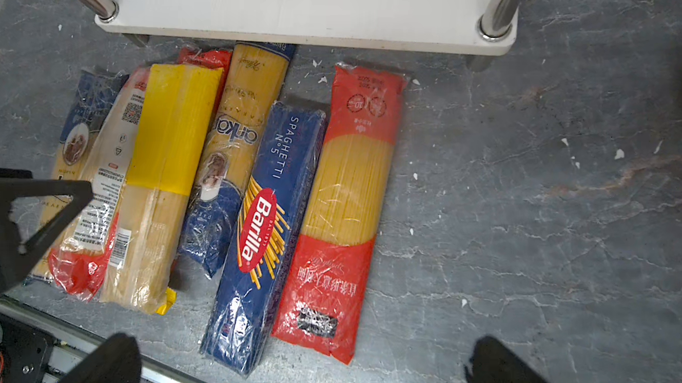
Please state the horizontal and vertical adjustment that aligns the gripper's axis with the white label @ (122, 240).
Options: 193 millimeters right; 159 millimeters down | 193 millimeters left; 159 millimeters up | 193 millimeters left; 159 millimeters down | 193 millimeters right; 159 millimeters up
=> 193 millimeters left; 159 millimeters down
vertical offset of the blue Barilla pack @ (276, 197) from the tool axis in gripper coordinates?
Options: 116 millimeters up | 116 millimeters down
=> 116 millimeters down
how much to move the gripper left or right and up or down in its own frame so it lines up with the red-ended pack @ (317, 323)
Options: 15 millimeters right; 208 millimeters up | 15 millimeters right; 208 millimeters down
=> 15 millimeters right; 208 millimeters down
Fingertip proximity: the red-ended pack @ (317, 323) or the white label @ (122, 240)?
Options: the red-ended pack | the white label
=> the red-ended pack
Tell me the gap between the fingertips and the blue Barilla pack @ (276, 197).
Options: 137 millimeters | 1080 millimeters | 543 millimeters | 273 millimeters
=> 273 millimeters
